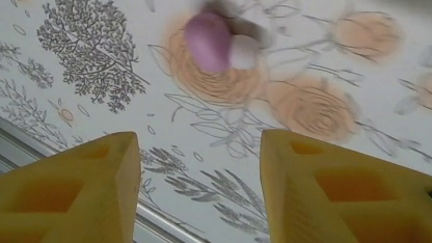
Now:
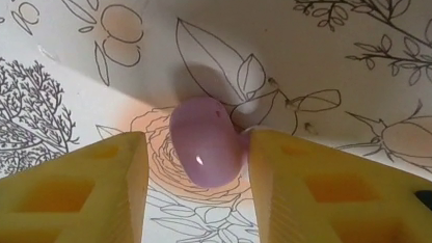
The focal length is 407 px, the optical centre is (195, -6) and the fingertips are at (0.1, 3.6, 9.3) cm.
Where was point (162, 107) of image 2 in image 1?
[187, 25]
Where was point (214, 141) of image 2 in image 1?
[222, 51]
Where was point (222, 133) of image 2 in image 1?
[226, 43]
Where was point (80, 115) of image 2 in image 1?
[138, 38]
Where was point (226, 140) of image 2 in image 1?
[230, 48]
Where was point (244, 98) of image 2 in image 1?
[237, 11]
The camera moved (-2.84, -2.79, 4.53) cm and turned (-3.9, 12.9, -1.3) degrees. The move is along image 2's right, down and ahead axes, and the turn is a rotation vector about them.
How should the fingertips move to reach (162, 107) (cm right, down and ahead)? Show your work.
In image 1: (187, 25)
Lens distortion: small
With the camera's turn undone = (187, 25) rotated by (3.9, -12.9, 1.3) degrees = (93, -4)
Disparity in y = -4 − 107 = -111 px
Pixels from centre = -4 − (-6) = 2 px
Depth = (focal length × move down − pixels from centre × move ahead) / disparity = (407 × (-2.79) − 2 × 4.53) / (-111) = (-1135.53 − 9.06) / (-111) = -1144.59 / (-111) = 10.3 cm
Right of the camera = (x − centre x) × depth / focal length = (162 − 195) × 10.3 / 407 = -0.8 cm
Down from the camera = (y − centre y) × depth / focal length = (107 − (-6)) × 10.3 / 407 = 2.9 cm
From the fingertips = (right, down, depth) − fingertips = (-0.8, 2.9, 10.3) − (0.1, 3.6, 9.3) = (-0.9, -0.7, 1.0) cm
If I closed now, would that point be between the fingertips? maybe
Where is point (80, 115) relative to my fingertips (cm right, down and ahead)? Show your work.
In image 1: (138, 38)
Lens distortion: small
With the camera's turn undone = (138, 38) rotated by (3.9, -12.9, 1.3) degrees = (40, 9)
Disparity in y = 9 − 115 = -106 px
Pixels from centre = 9 − (-6) = 15 px
Depth = (focal length × move down − pixels from centre × move ahead) / disparity = (407 × (-2.79) − 15 × 4.53) / (-106) = (-1135.53 − 67.95) / (-106) = -1203.48 / (-106) = 11.4 cm
Right of the camera = (x − centre x) × depth / focal length = (80 − 195) × 11.4 / 407 = -3.2 cm
Down from the camera = (y − centre y) × depth / focal length = (115 − (-6)) × 11.4 / 407 = 3.4 cm
From the fingertips = (right, down, depth) − fingertips = (-3.2, 3.4, 11.4) − (0.1, 3.6, 9.3) = (-3.3, -0.2, 2.1) cm
If I closed now, would that point be between the fingertips? no
